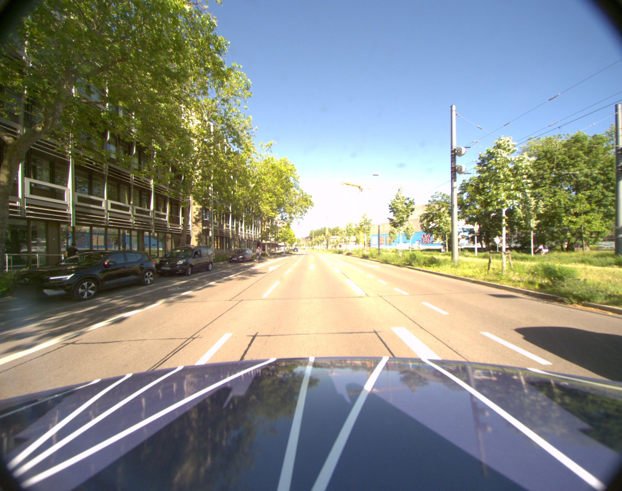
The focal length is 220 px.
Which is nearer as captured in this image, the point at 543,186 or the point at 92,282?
the point at 92,282

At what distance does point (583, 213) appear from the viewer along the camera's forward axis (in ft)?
99.7

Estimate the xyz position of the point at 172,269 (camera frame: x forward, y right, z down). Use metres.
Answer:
(12.27, -7.86, 1.22)

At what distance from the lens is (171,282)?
11.5m

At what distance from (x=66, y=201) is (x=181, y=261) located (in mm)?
9489

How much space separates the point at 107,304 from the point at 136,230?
18.0 meters

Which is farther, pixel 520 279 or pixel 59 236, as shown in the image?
pixel 59 236

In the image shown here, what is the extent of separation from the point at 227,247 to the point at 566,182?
54.0 meters

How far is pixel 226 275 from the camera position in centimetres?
1386

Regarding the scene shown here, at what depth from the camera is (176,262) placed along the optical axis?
1241 cm

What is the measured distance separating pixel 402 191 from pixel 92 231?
82.3 feet

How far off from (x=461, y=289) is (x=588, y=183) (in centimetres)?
3683

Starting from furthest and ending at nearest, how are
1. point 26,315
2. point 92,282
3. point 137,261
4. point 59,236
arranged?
point 59,236 > point 137,261 > point 92,282 > point 26,315

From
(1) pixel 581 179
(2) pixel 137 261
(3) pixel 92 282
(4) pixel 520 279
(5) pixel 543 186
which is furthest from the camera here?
(5) pixel 543 186

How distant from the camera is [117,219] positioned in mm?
18325

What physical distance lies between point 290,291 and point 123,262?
690cm

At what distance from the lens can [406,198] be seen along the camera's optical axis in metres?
18.5

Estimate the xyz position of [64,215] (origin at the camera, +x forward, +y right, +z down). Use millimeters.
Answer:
(15093, -17099, -2259)

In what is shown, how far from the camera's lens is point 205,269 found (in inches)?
585

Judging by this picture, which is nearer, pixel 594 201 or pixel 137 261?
pixel 137 261

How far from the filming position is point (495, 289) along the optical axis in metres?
7.23

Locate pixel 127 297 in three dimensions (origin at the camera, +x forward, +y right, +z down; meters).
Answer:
(8.25, -6.99, 1.87)

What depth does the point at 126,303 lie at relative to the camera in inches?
291
